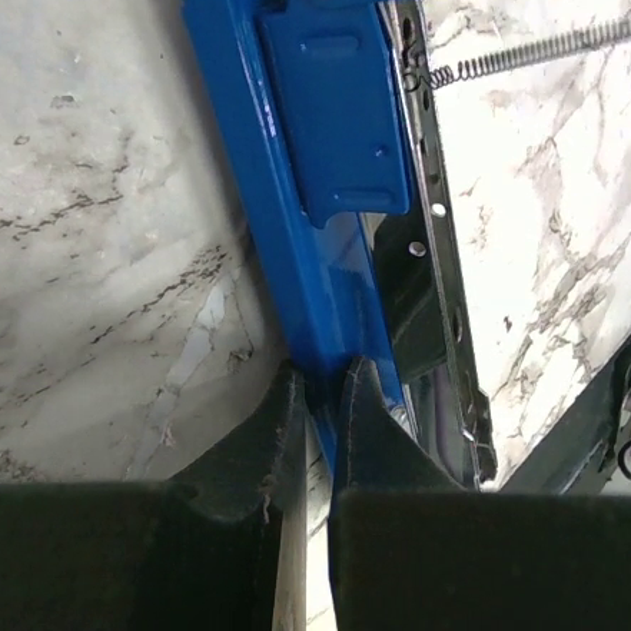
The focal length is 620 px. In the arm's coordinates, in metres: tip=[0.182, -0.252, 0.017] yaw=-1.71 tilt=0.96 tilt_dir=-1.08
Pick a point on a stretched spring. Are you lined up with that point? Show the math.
Stretched spring: pixel (605, 37)
Where the gripper would land if it went straight down: (300, 361)
Offset right in the image ≈ 0.153 m
Offset up in the image ≈ 0.079 m
Image right, in the arm's axes = (cos(yaw), sin(yaw)) = (cos(-1.71), sin(-1.71)) = (-0.139, -0.990)
Image up, in the arm's axes = (-sin(yaw), cos(yaw)) = (0.990, -0.139)
Move = offset right * image right + offset up * image up = 0.153 * (-0.139, -0.990) + 0.079 * (0.990, -0.139) = (0.057, -0.162) m
Goal = tip + move = (0.182, -0.252) + (0.057, -0.162) = (0.239, -0.414) m
Distance to move = sqrt(0.057^2 + (-0.162)^2) = 0.172 m
Lined up (within 0.02 m)? 0.172 >= 0.02, so no
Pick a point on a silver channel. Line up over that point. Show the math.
Silver channel: pixel (441, 231)
Where the gripper would land if it went straight down: (300, 361)
Offset right in the image ≈ 0.017 m
Offset up in the image ≈ 0.036 m
Image right, in the arm's axes = (cos(yaw), sin(yaw)) = (cos(-1.71), sin(-1.71)) = (-0.139, -0.990)
Image up, in the arm's axes = (-sin(yaw), cos(yaw)) = (0.990, -0.139)
Move = offset right * image right + offset up * image up = 0.017 * (-0.139, -0.990) + 0.036 * (0.990, -0.139) = (0.033, -0.022) m
Goal = tip + move = (0.182, -0.252) + (0.033, -0.022) = (0.215, -0.274) m
Distance to move = sqrt(0.033^2 + (-0.022)^2) = 0.040 m
Already lined up (within 0.02 m)? 0.040 >= 0.02, so no
